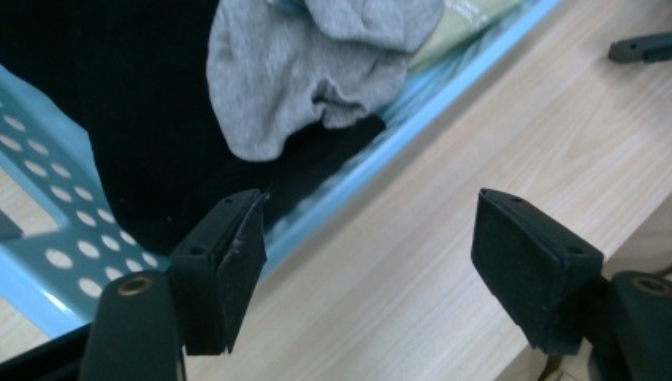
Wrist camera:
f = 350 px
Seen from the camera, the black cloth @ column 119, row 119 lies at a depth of 6.8 inches.
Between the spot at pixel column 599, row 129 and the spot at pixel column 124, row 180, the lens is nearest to the spot at pixel column 124, row 180.
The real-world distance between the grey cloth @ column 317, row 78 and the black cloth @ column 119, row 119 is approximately 4.1 inches.
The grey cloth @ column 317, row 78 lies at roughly 7.2 inches from the camera.
